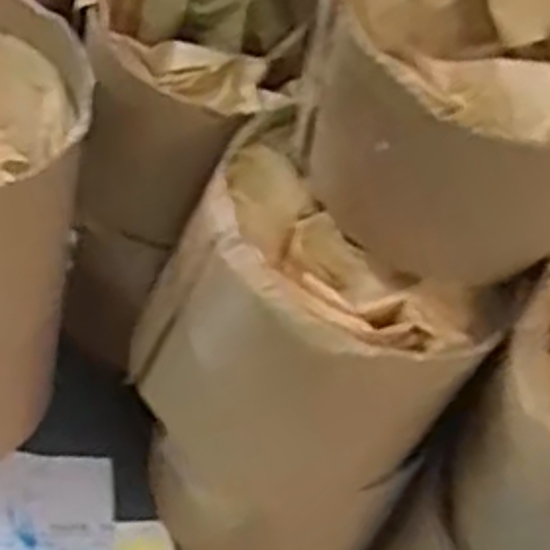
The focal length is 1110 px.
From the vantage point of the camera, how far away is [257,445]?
478mm

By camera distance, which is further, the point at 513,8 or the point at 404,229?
the point at 404,229

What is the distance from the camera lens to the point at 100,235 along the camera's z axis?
19.98 inches

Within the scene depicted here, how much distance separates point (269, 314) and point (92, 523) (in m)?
0.20

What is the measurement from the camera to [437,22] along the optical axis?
36.7cm

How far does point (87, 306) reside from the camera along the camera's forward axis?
0.55 metres

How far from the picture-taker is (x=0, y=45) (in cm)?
43.9

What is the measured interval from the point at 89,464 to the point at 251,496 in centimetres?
9.2

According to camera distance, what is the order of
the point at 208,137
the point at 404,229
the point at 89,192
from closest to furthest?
the point at 404,229, the point at 208,137, the point at 89,192

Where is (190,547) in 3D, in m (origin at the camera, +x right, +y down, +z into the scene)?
(-0.040, 0.126, 0.536)

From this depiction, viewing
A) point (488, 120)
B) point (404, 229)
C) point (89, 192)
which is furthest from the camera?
point (89, 192)

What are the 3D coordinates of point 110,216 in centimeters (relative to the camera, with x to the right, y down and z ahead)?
(-7.4, -2.6, 49.5)

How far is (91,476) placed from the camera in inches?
21.47

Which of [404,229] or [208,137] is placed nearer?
[404,229]

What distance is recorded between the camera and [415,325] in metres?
0.38

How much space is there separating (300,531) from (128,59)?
0.22 metres

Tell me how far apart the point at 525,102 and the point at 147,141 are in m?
0.17

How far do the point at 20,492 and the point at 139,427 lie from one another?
65mm

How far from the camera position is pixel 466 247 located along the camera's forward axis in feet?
1.28

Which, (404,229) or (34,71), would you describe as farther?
(34,71)

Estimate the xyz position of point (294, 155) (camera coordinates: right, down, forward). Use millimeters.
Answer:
(7, -45, 425)

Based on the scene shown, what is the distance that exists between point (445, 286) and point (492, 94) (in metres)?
0.11

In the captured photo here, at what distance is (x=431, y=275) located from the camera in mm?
409
